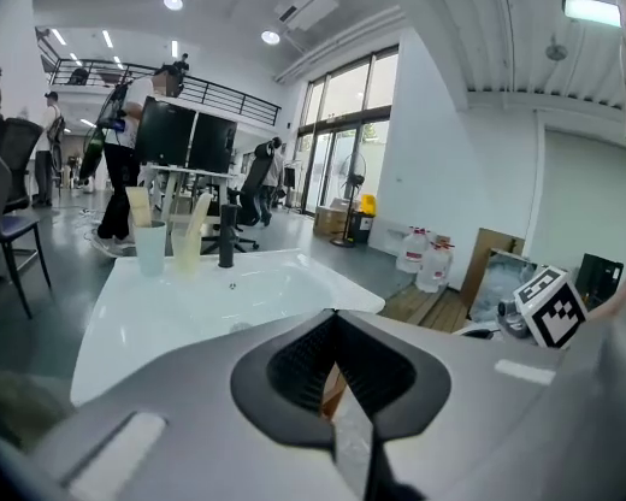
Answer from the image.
0.16 metres — is the spot at x=178, y=301 closer than that to the camera?
No
Looking at this photo, what's the depth of the spot at x=358, y=205? Reply in plain English.
Roughly 3.31 metres from the viewpoint.
Camera-to-spot at x=236, y=75 range? Reply in plain English.
4.07 metres, roughly.
Given the spot at x=409, y=313 and the spot at x=436, y=80, return the one closer to the camera. Reply in plain English.
The spot at x=409, y=313, by the look of it.
Could you estimate how far the spot at x=433, y=243 is from the camera? Reply in plain English.
1.69 metres or so.
please estimate depth for the spot at x=421, y=82
Reply in plain English.
Depth: 1.90 metres.
how far is it the spot at x=178, y=301 to the spot at x=436, y=80
Reply in plain English.
Looks like 3.80 metres.
